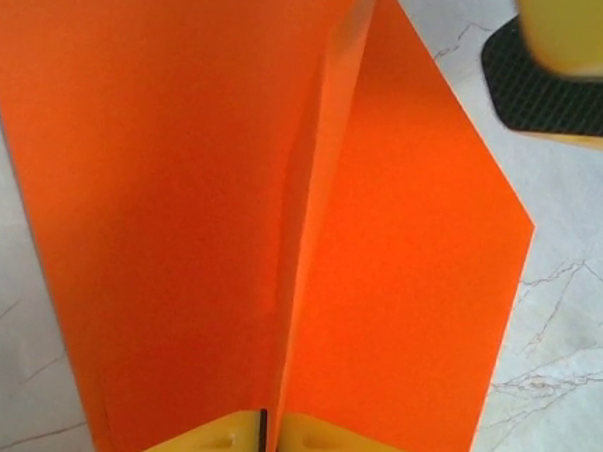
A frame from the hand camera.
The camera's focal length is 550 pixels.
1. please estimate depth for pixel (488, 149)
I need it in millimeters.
About 170 mm
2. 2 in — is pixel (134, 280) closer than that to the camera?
Nope
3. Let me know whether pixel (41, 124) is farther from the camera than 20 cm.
Nope
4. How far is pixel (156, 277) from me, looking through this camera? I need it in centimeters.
About 10.2 cm
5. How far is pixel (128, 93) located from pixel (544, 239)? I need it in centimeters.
About 13.6 cm
